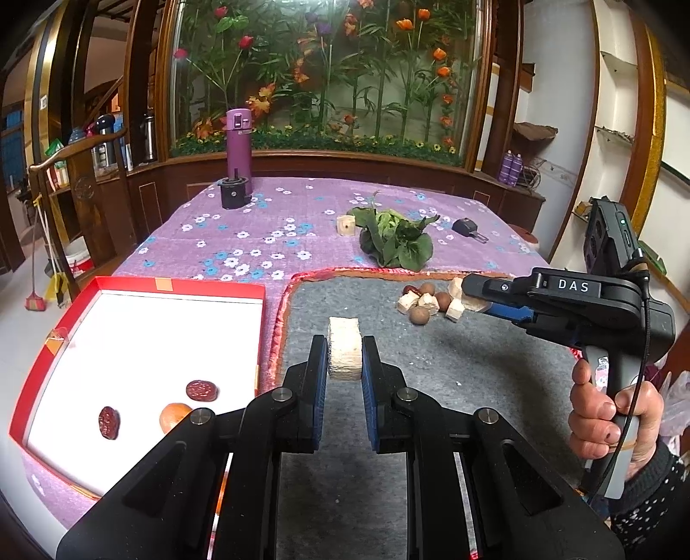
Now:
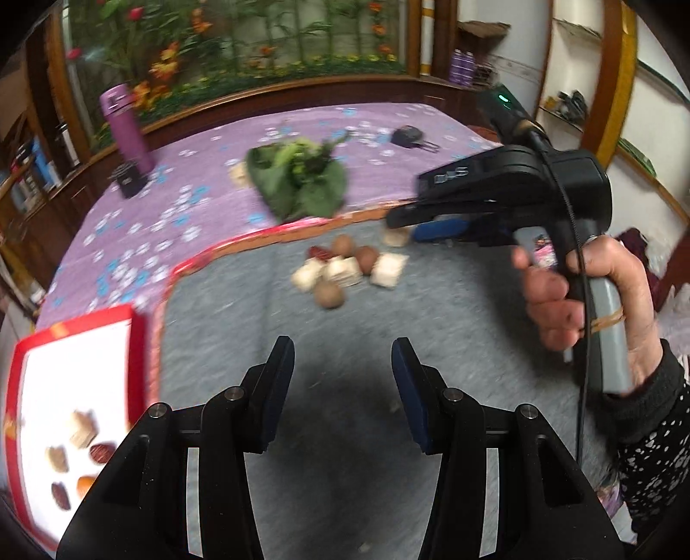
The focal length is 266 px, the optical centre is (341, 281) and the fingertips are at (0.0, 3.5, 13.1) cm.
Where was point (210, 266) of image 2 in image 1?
[330, 280]
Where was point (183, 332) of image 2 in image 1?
[308, 317]
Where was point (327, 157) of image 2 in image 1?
[421, 231]
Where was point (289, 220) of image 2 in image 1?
[388, 267]
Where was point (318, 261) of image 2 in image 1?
[414, 293]
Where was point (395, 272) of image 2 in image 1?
[462, 309]
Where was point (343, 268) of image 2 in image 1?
[431, 300]
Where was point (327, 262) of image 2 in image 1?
[420, 295]
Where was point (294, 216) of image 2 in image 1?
[391, 265]
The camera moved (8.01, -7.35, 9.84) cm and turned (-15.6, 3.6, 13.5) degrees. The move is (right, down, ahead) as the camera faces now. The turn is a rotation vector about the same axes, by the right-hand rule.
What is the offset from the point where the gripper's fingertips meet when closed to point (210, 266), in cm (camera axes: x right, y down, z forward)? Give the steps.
Same point in image 1: (330, 280)
Lens distortion: too large to triangulate
Estimated depth: about 23.2 cm
Right of the camera: about -12.5 cm
Down from the camera: about -1.5 cm
From the fingertips = (right, down, depth) - fingertips = (-12.5, -1.5, 23.2) - (0.0, 3.5, 13.1) = (-12.5, -5.0, 10.1) cm
Would the fingertips close on that exact spot? no
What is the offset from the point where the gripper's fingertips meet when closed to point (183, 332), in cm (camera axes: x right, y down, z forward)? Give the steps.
Same point in image 1: (308, 317)
Lens distortion: too large to triangulate
Estimated depth: about 19.4 cm
Right of the camera: about -13.4 cm
Down from the camera: about 4.3 cm
From the fingertips = (right, down, depth) - fingertips = (-13.4, 4.3, 19.4) - (0.0, 3.5, 13.1) = (-13.4, 0.8, 6.3) cm
Would the fingertips close on that exact spot? no
